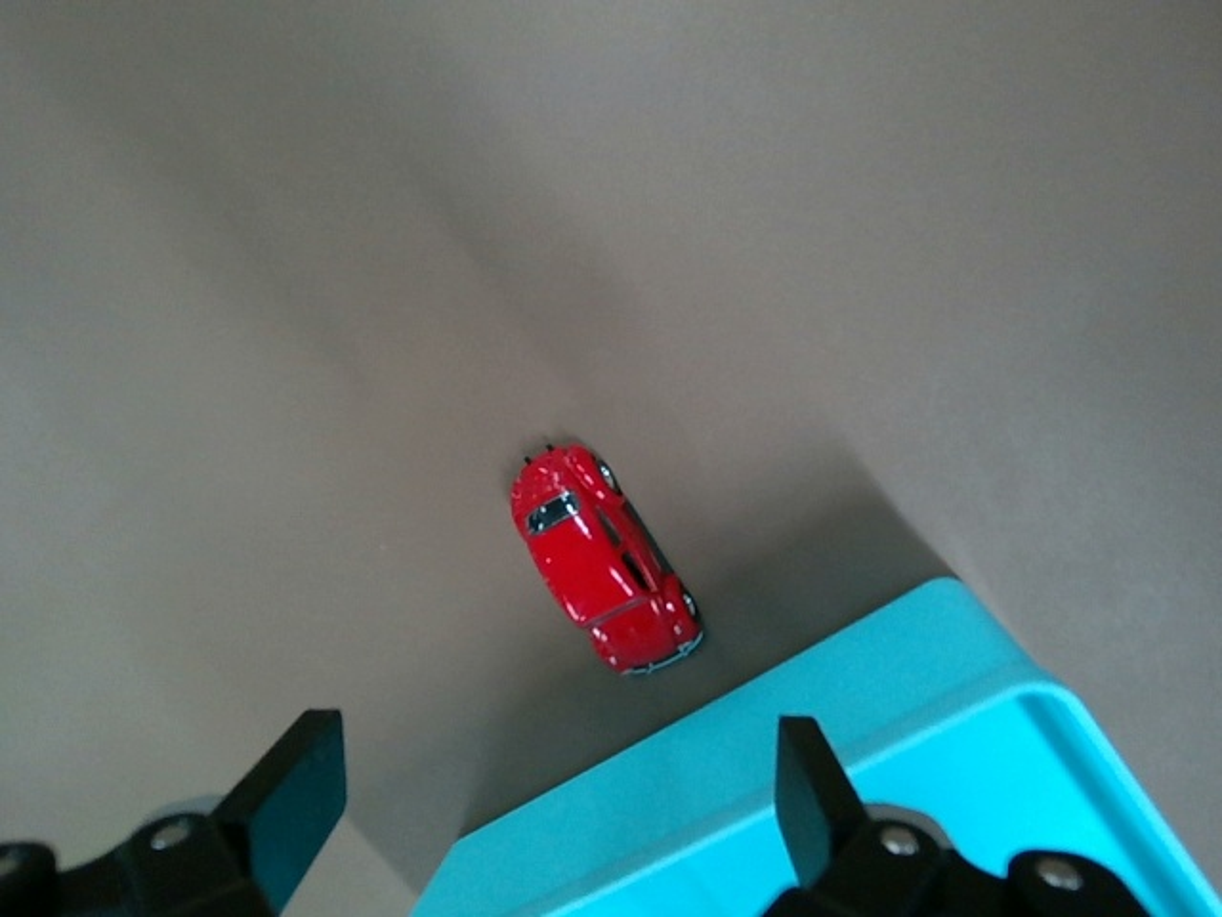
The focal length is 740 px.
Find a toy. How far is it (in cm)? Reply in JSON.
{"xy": [600, 562], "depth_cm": 30.6}
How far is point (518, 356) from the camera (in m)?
0.304
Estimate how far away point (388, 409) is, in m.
0.319
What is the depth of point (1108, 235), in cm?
25.8
